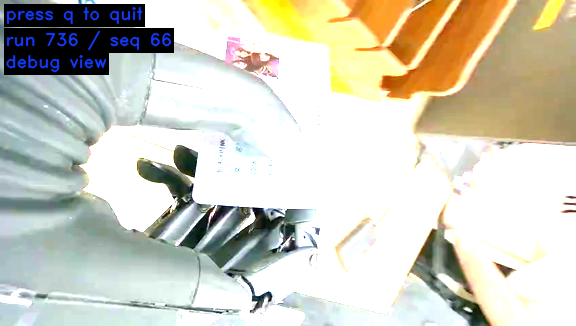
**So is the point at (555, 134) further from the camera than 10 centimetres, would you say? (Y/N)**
Y

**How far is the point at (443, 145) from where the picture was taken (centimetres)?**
47.9 centimetres

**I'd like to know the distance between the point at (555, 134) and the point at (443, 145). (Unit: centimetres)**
18.3 centimetres

